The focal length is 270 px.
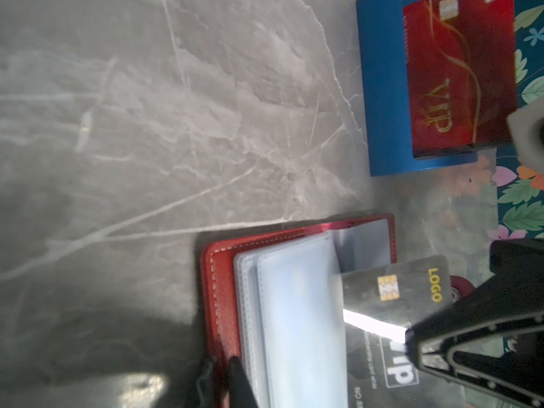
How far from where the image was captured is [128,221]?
7.4 cm

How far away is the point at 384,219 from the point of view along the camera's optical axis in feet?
0.596

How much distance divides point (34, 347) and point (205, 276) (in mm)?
49

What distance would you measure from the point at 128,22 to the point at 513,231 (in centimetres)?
72.0

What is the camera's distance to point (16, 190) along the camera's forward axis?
0.179ft

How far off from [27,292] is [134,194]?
0.035 m

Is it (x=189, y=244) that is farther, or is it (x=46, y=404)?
(x=189, y=244)

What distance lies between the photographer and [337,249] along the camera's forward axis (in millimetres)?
147

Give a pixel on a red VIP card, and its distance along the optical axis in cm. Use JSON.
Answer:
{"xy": [460, 66], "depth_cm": 18.0}

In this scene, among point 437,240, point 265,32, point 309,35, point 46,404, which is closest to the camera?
point 46,404

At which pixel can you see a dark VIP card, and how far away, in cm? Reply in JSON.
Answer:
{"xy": [394, 351], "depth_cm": 13.9}

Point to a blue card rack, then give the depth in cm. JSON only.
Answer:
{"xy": [382, 99], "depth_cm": 18.4}

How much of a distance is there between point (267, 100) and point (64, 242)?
0.303 ft

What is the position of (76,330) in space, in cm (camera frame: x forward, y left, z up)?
(6.2, 5.2, -3.1)

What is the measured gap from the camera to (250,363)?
0.318 ft

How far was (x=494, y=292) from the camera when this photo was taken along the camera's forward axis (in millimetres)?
134

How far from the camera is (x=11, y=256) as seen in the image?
0.053m

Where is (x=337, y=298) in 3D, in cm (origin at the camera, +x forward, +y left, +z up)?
(13.7, -3.1, -4.3)

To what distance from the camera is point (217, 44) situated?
10.1cm

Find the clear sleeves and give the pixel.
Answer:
(297, 308)

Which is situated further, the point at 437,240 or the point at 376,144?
the point at 437,240
